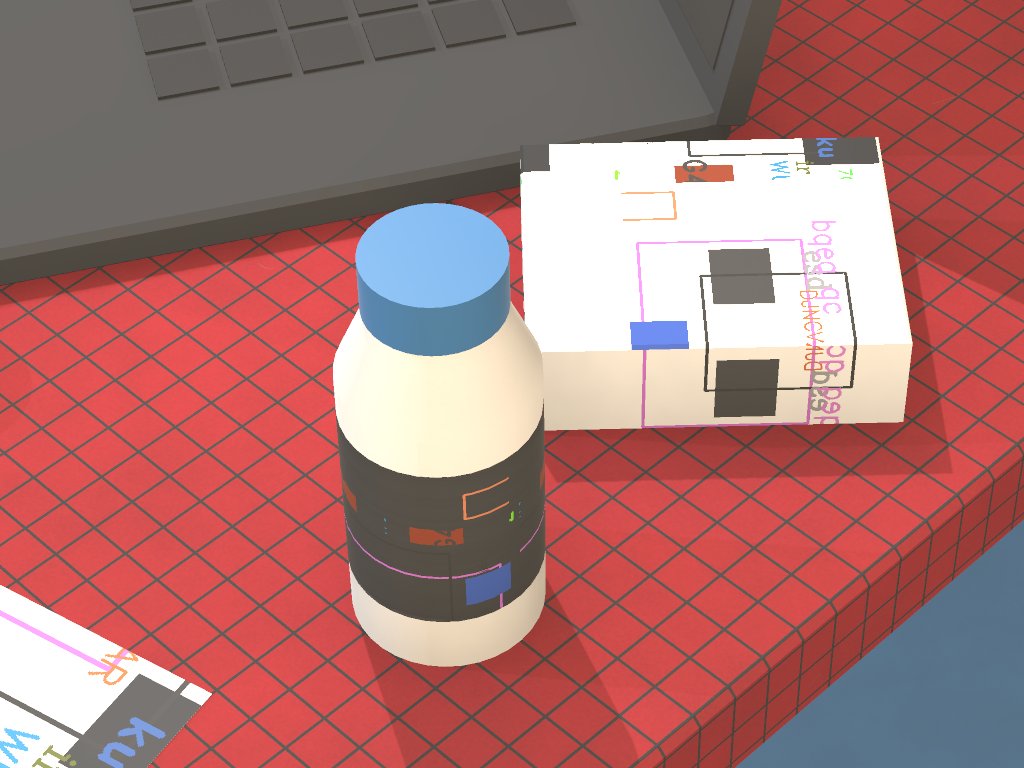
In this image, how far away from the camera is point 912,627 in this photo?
1.72 m

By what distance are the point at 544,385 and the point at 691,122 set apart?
10.4 centimetres

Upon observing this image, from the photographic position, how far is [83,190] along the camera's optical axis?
0.70m

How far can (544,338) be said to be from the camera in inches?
25.16

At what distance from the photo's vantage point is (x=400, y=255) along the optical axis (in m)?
0.55

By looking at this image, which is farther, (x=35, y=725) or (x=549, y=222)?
(x=549, y=222)

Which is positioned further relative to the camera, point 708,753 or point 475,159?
point 475,159

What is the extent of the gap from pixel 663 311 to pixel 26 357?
0.505 ft

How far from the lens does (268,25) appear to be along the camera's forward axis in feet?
2.44

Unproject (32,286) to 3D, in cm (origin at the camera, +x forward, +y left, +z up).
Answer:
(69.3, 11.7, 2.4)

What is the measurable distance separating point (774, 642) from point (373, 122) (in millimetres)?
185

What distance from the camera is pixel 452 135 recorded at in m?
0.71

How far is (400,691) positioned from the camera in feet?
1.98

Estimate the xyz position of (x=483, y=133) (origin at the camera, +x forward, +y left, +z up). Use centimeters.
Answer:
(71.3, 0.7, 6.3)

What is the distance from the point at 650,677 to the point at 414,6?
0.22 metres

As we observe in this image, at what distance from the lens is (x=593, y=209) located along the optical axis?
26.35 inches

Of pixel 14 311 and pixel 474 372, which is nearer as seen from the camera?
pixel 474 372
